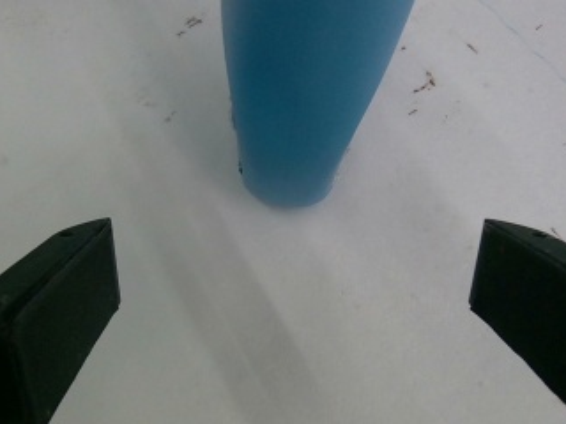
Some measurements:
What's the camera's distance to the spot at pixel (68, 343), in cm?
Estimated at 7.1 cm.
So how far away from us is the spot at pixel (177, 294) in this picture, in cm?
About 17.0 cm.
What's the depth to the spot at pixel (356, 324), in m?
Maybe 0.168 m.
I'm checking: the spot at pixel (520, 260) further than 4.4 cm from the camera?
Yes.
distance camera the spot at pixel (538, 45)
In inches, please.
8.2 in, roughly.
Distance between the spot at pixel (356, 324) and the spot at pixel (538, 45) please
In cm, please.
Estimated: 17.4 cm.
